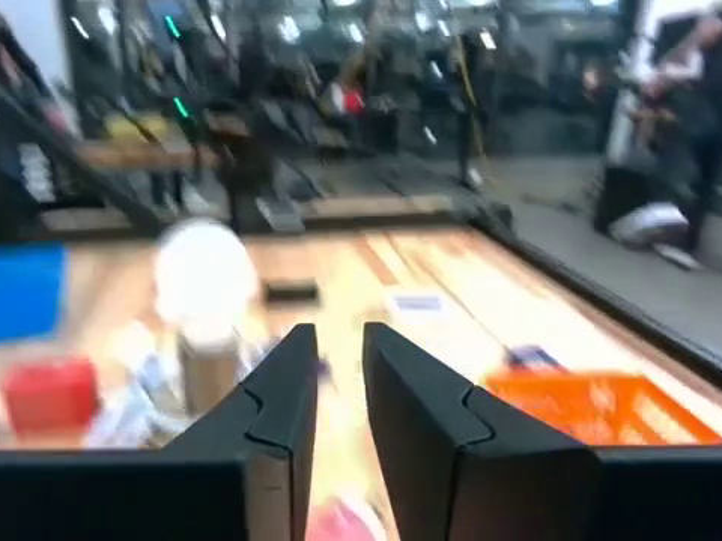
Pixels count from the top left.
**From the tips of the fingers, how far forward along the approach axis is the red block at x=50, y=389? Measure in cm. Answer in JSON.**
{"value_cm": 19.2}

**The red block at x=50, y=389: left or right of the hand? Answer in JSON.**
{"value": "left"}

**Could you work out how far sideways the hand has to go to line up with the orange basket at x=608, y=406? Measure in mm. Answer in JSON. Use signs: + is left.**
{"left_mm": -187}

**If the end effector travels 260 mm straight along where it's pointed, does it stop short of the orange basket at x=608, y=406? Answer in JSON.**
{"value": false}

